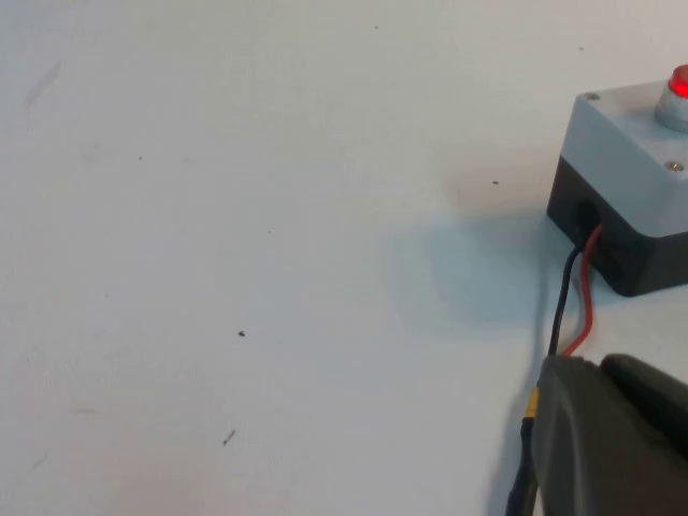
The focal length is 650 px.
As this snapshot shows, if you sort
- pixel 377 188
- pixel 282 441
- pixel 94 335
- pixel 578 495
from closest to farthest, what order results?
pixel 578 495, pixel 282 441, pixel 94 335, pixel 377 188

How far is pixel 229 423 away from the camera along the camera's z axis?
10.05 inches

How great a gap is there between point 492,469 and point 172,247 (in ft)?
0.625

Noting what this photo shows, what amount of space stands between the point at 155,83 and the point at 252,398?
0.292 metres

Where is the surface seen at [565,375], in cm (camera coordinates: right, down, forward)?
(3.7, 1.8, 10.6)

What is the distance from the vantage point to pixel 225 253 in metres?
0.330

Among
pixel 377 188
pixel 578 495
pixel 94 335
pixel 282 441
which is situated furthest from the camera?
pixel 377 188

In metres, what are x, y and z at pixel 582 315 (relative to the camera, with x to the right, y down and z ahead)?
(0.109, 0.022, 0.291)

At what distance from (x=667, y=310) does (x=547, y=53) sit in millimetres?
261

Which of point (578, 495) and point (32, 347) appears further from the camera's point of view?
point (32, 347)

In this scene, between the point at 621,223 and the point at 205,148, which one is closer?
the point at 621,223

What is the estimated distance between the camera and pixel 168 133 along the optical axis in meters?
0.417

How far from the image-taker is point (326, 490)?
232mm

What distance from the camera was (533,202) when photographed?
35.3 centimetres

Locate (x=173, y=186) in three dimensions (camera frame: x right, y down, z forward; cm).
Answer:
(-9.4, -4.6, 37.4)

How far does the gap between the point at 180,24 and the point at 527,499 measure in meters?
0.468

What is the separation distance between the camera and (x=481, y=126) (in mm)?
413

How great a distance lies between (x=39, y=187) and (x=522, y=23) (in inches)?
14.98

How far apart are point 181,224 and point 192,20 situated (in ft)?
0.897

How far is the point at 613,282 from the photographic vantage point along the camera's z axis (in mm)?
300

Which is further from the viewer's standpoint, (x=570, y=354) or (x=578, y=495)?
(x=570, y=354)

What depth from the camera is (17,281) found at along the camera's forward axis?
320 mm

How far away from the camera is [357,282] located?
0.312 meters
